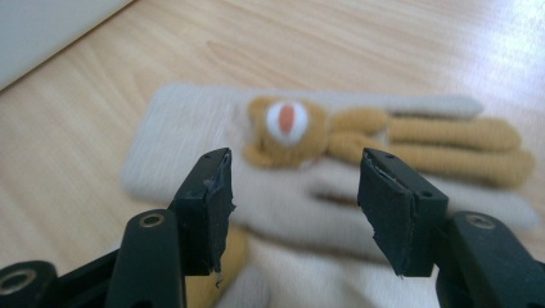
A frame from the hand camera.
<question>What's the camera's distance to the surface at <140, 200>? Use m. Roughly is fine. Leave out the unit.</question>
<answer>0.15</answer>
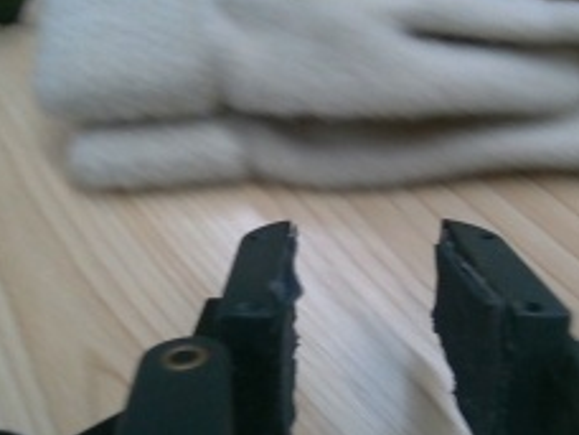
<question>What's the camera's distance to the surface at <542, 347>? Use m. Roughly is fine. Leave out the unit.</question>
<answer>0.07</answer>
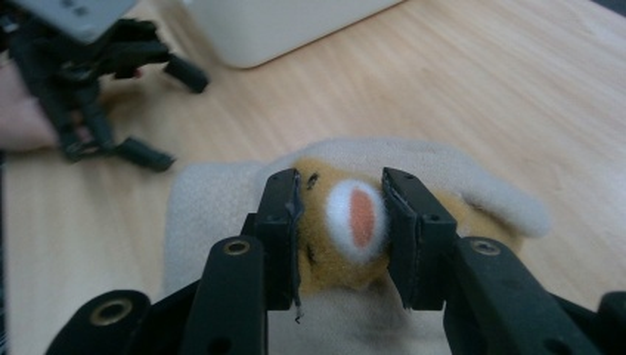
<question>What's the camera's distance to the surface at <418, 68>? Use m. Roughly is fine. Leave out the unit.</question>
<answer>0.31</answer>
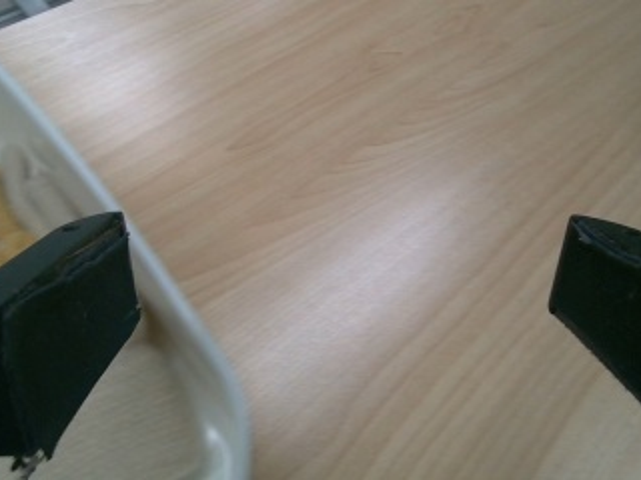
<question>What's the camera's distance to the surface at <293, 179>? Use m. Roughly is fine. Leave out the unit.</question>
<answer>0.26</answer>
